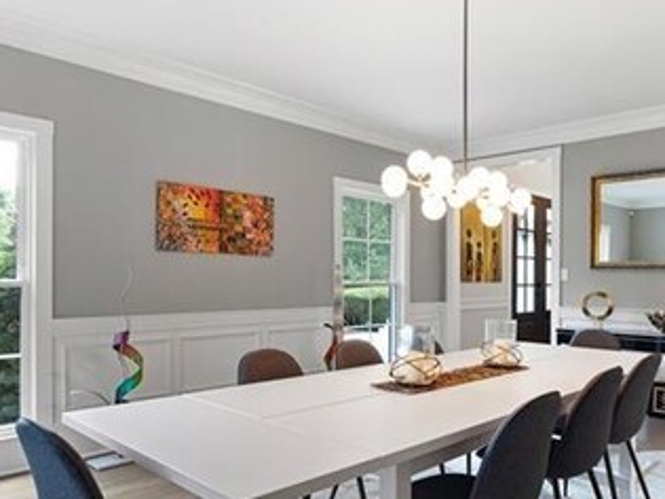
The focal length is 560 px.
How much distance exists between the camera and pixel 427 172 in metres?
2.49

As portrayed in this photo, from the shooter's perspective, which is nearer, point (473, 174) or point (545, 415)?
point (545, 415)

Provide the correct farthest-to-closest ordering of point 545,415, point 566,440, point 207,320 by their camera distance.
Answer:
point 207,320 > point 566,440 > point 545,415

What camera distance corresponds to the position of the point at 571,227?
16.8 feet

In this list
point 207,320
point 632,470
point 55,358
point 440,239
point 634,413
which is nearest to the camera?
point 634,413

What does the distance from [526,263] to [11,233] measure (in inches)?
233

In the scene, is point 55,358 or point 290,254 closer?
point 55,358

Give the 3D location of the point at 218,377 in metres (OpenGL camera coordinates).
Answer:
(-0.82, -0.96, -4.28)

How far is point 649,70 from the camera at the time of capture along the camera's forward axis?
3721mm

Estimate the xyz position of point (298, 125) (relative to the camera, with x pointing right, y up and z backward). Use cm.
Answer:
(-25, 103, -487)

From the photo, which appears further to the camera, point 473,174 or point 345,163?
point 345,163

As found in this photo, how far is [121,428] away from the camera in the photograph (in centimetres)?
174

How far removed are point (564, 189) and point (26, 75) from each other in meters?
4.30

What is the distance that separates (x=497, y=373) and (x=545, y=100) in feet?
9.17

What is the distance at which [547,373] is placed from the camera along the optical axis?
251 cm

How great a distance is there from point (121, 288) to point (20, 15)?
1.64 metres

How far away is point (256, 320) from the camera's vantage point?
14.8ft

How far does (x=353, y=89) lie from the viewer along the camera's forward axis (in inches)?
173

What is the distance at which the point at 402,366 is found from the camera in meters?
2.29

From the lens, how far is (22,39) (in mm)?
3529

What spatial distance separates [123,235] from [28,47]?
3.92 feet

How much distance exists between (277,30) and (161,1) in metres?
0.63

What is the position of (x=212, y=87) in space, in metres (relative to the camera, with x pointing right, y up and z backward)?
(-0.84, 1.16, -4.28)
